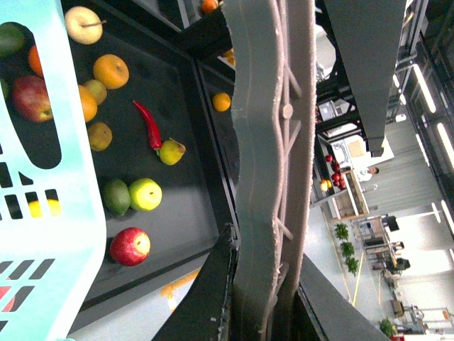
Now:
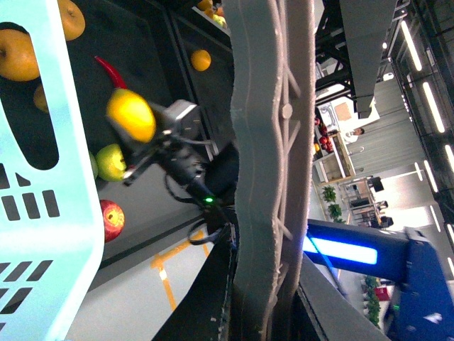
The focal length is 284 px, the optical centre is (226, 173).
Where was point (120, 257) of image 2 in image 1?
[141, 281]
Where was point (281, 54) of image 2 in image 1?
on the gripper
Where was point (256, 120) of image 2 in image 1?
on the gripper
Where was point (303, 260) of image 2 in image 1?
on the gripper
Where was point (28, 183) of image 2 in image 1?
moved
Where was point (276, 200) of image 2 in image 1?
on the gripper
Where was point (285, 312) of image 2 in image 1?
on the gripper
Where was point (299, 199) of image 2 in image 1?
on the gripper
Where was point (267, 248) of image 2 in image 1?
on the gripper
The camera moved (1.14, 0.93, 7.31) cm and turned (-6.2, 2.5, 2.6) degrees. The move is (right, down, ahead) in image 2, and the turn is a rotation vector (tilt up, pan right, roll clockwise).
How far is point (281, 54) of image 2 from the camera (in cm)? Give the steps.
Match in image 1: it moves with the camera, so can't triangulate
Depth ~ 6.0 cm
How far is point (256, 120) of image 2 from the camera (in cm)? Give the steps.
Match in image 1: it moves with the camera, so can't triangulate
Depth ~ 6.1 cm
